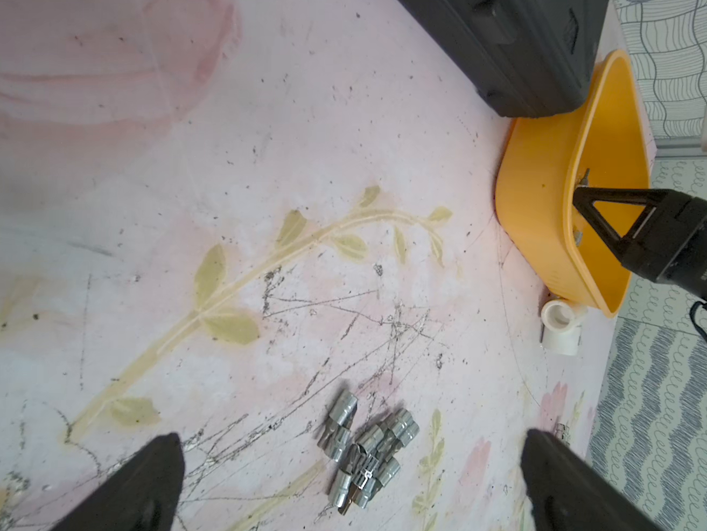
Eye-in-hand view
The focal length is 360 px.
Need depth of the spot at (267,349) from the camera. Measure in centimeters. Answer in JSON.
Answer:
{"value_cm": 18.7}
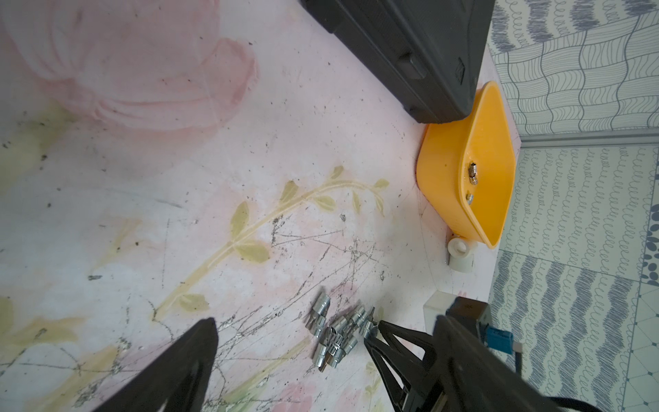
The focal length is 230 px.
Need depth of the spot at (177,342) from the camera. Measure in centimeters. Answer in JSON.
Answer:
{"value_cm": 7.9}
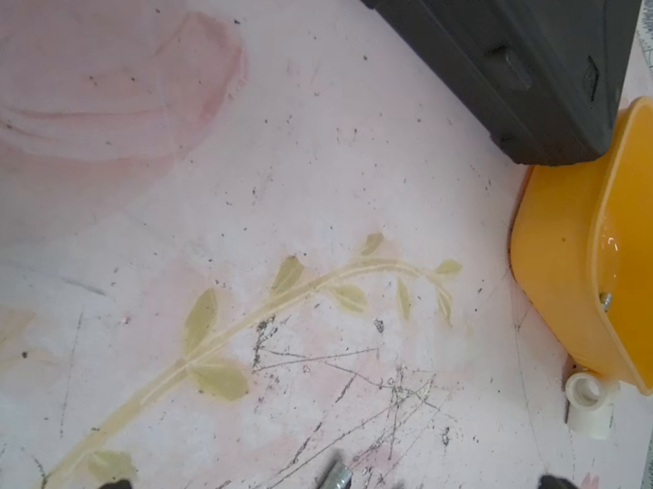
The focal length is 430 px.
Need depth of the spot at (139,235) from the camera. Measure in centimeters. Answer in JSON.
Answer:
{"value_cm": 15.9}
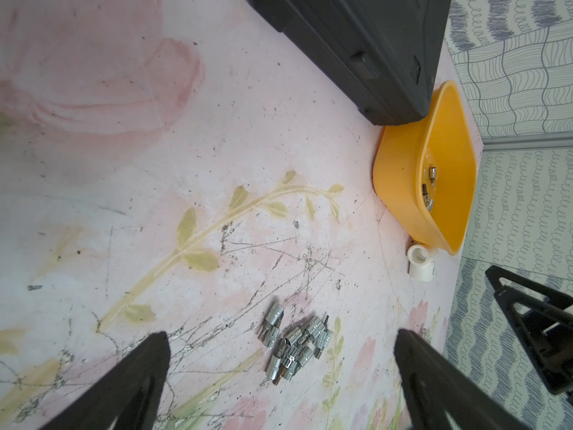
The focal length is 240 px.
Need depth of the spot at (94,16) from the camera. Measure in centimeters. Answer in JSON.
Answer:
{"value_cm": 12.2}
